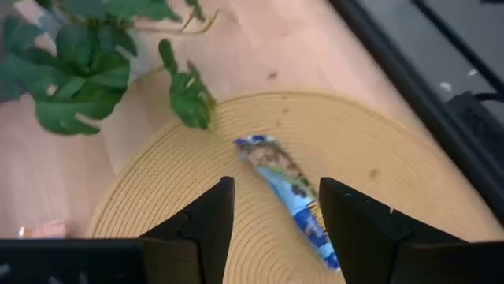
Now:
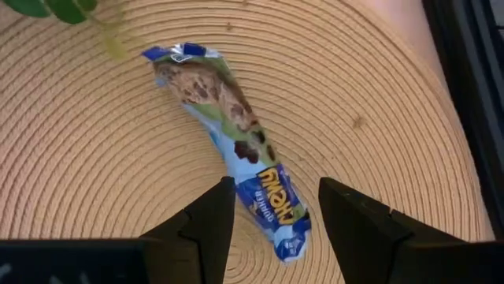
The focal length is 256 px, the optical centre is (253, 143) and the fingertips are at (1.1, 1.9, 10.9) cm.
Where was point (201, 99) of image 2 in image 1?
[269, 162]
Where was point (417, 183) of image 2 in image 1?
[435, 213]
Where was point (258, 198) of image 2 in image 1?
[309, 221]
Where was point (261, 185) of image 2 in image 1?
[310, 213]
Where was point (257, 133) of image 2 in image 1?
[304, 180]
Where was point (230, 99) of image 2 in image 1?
[285, 161]
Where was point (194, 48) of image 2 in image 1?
[258, 137]
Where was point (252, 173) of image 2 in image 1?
[303, 205]
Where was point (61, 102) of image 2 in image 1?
[182, 176]
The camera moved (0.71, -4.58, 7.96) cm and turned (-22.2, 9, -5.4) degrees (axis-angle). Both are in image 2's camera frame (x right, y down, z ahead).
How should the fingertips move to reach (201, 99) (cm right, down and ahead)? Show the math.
In image 1: (269, 162)
Lens distortion: small
Without the rotation = (269, 162) rotated by (22.2, -9, 5.4) degrees = (231, 59)
Shift in y = 59 - 99 = -40 px
Pixels from centre = 59 - 143 = -84 px
Depth = (focal length · move down - pixels from centre · move ahead) / shift = (256 · (-4.58) - (-84) · 7.96) / (-40) = (-1172.48 - (-668.64)) / (-40) = -503.84 / (-40) = 12.6 cm
Right of the camera = (x - centre x) · depth / focal length = (201 - 253) · 12.6 / 256 = -2.6 cm
Down from the camera = (y - centre y) · depth / focal length = (99 - 143) · 12.6 / 256 = -2.2 cm
From the fingertips = (right, down, depth) - fingertips = (-2.6, -2.2, 12.6) - (1.1, 1.9, 10.9) = (-3.7, -4.1, 1.7) cm
Between the fingers? no
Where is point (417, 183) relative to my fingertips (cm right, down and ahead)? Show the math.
In image 1: (435, 213)
Lens distortion: small
Without the rotation = (435, 213) rotated by (22.2, -9, 5.4) degrees = (373, 123)
Shift in y = 123 - 183 = -60 px
Pixels from centre = 123 - 143 = -20 px
Depth = (focal length · move down - pixels from centre · move ahead) / shift = (256 · (-4.58) - (-20) · 7.96) / (-60) = (-1172.48 - (-159.2)) / (-60) = -1013.28 / (-60) = 16.9 cm
Right of the camera = (x - centre x) · depth / focal length = (417 - 253) · 16.9 / 256 = 10.8 cm
Down from the camera = (y - centre y) · depth / focal length = (183 - 143) · 16.9 / 256 = 2.6 cm
From the fingertips = (right, down, depth) - fingertips = (10.8, 2.6, 16.9) - (1.1, 1.9, 10.9) = (9.7, 0.7, 6.0) cm
Between the fingers? no
